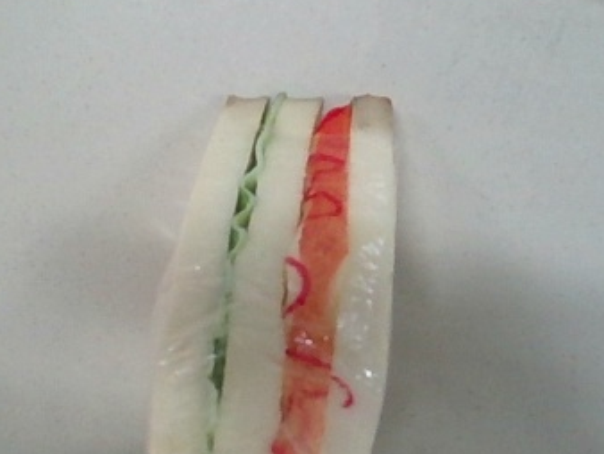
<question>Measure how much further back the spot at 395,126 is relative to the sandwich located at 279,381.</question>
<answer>3 inches</answer>
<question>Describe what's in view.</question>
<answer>A wrapped sandwich, or a realistic model of one, lies on a plain light grey surface and runs off the bottom of the frame. It has three white bread layers, with a green leafy filling on the left and an orange-red filling on the right. Nothing else is on the surface.</answer>
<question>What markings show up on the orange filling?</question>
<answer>It has thin, curly pinkish-red strands or lines along it.</answer>
